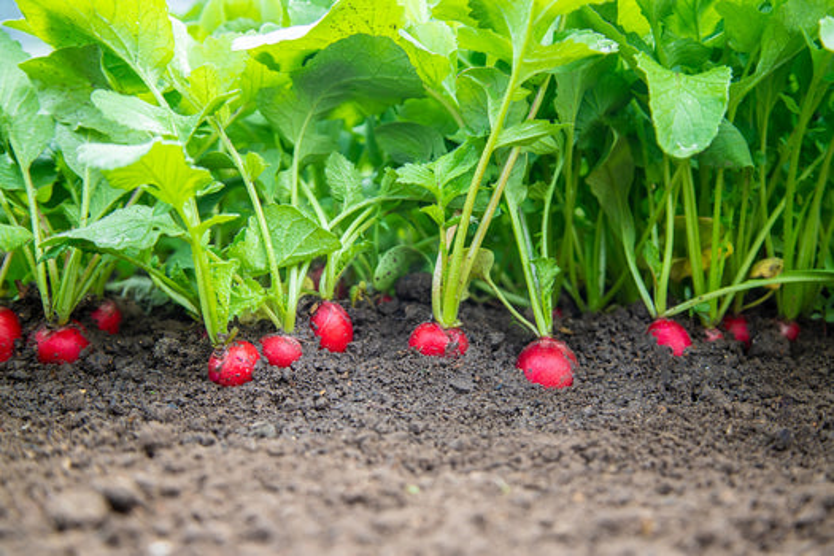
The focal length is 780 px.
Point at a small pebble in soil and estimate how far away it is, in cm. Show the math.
Location: (77, 509)
Endpoints: (46, 510), (107, 507)
Size in the image = √((107 - 46)² + (510 - 507)²) = 61 px
Physical size ≈ 2.2 cm
Distance from the camera = focal length · physical size / size in the image = 780 · 2.2 / 61 = 28.1 cm
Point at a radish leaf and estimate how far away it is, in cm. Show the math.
Location: (685, 105)
Endpoints: (642, 53), (702, 150)
Size in the image = √((702 - 642)² + (150 - 53)²) = 114 px
Physical size ≈ 5.3 cm
Distance from the camera = focal length · physical size / size in the image = 780 · 5.3 / 114 = 36.3 cm
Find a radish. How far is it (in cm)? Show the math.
Location: (548, 362)
Endpoints: (520, 355), (572, 370)
Size in the image = √((572 - 520)² + (370 - 355)²) = 54 px
Physical size ≈ 3.0 cm
Distance from the camera = focal length · physical size / size in the image = 780 · 3.0 / 54 = 43.3 cm
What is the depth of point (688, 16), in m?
0.426
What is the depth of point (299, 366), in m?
0.415
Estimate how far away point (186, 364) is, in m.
0.428
